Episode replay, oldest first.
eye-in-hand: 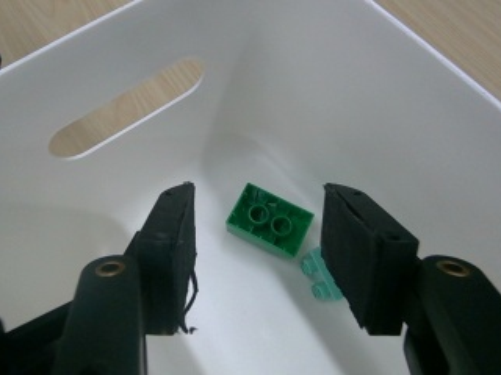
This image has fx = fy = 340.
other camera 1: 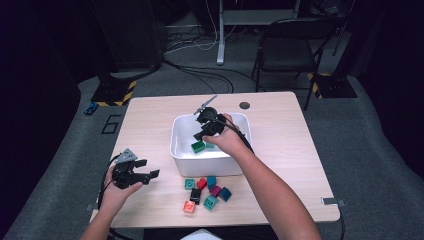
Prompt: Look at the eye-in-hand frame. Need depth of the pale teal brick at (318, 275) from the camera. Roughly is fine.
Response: 9 inches.

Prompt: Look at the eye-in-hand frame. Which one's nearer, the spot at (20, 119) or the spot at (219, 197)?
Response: The spot at (20, 119) is nearer.

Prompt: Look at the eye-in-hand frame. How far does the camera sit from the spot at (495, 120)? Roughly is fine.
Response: About 4 inches.

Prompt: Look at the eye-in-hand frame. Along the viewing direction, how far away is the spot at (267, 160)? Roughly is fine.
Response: Looks like 10 inches.

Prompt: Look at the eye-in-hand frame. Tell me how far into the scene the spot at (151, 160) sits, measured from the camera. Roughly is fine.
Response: Somewhere near 8 inches.

